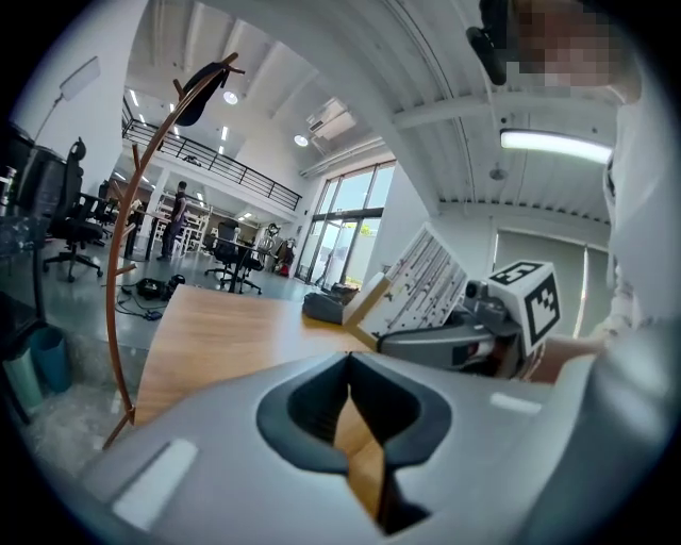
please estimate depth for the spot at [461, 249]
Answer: The spot at [461, 249] sits about 7.6 feet away.
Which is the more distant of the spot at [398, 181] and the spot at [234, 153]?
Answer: The spot at [234, 153] is farther.
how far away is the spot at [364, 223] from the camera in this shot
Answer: Roughly 13.6 feet from the viewpoint.
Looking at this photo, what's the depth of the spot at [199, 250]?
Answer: Approximately 13.2 feet.
